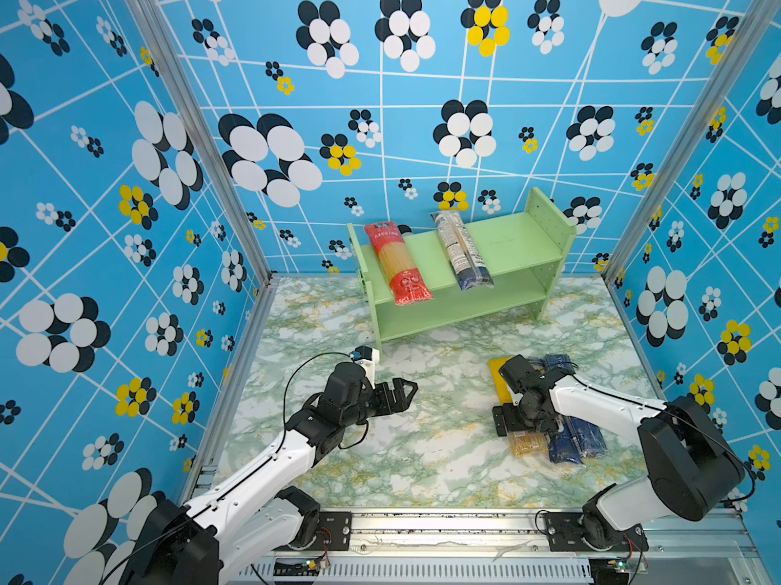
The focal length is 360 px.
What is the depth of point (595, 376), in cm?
98.4
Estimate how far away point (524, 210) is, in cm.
99.4
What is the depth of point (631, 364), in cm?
101.0
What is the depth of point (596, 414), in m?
0.557
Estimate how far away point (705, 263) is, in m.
0.862
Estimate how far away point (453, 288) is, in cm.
83.4
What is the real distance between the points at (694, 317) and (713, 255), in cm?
15.7
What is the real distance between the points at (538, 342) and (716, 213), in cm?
51.1
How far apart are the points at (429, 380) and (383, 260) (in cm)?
35.8
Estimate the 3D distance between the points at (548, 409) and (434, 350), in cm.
43.3
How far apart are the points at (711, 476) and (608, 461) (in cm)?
43.2
